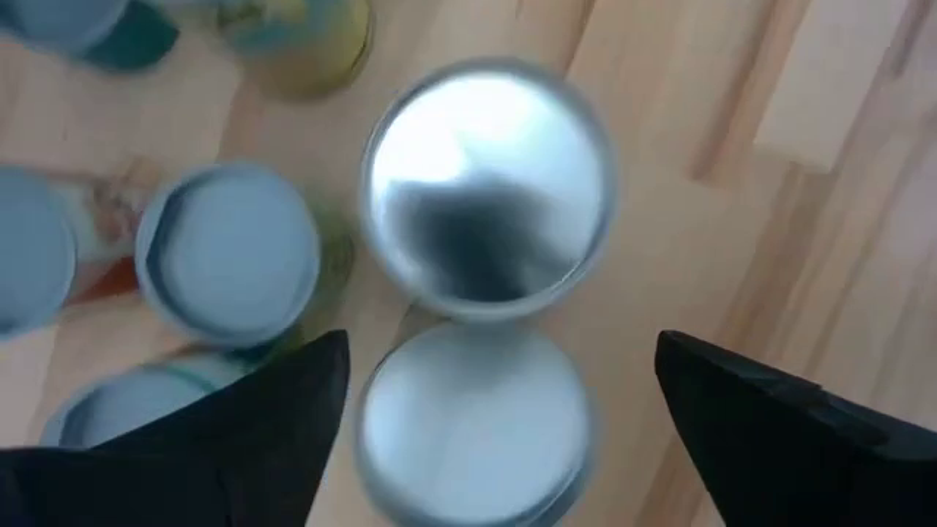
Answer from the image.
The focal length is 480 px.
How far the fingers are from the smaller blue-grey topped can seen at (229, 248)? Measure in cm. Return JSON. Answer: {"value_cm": 11.7}
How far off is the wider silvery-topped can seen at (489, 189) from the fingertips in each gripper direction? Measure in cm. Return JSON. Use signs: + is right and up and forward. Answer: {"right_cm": -0.4, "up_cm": 3.1, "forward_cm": 2.9}
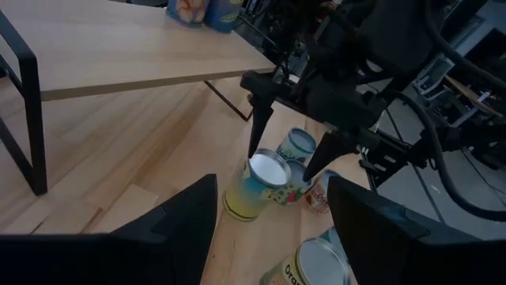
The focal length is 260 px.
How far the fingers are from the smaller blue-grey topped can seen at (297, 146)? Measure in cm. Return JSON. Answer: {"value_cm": 36.3}
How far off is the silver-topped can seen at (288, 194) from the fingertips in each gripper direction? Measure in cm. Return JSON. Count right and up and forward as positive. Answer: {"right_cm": 4.8, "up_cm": -17.5, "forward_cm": 28.8}
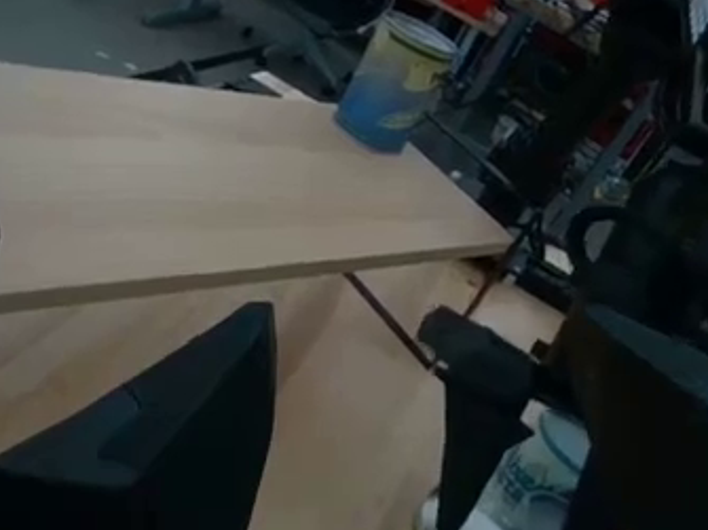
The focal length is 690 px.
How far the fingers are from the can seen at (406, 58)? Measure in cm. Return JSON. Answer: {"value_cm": 43.9}
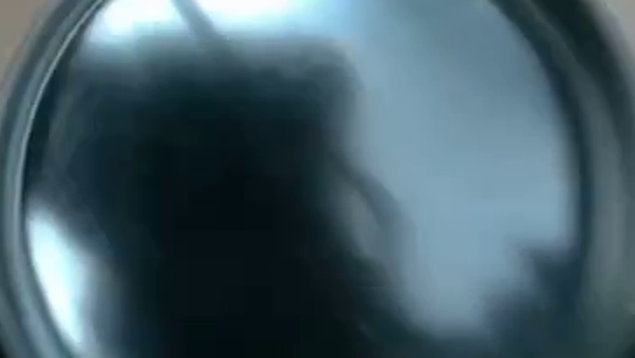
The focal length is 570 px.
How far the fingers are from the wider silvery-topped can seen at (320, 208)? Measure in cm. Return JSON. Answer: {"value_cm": 4.8}
